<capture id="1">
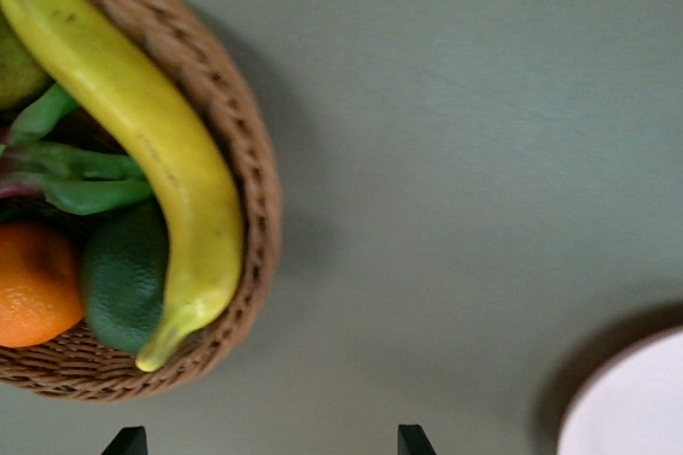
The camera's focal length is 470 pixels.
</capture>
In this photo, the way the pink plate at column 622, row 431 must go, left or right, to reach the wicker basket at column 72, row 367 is left.
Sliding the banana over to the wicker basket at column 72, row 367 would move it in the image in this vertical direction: down.
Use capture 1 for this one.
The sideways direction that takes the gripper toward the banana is left.
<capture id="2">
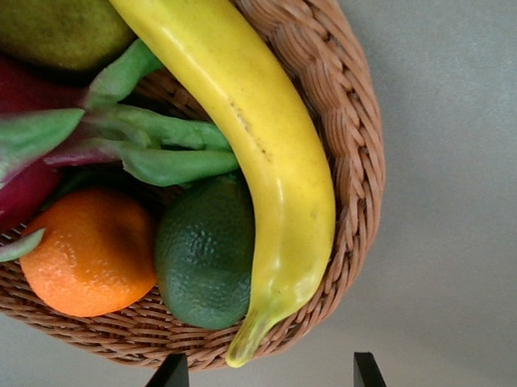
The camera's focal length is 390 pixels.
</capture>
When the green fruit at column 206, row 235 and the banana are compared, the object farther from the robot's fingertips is the banana.
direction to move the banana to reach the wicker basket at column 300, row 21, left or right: right
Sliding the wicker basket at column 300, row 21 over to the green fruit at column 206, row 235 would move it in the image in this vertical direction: down.
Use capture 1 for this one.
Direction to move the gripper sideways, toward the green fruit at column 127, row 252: left.
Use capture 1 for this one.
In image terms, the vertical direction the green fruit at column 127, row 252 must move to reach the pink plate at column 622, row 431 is down.
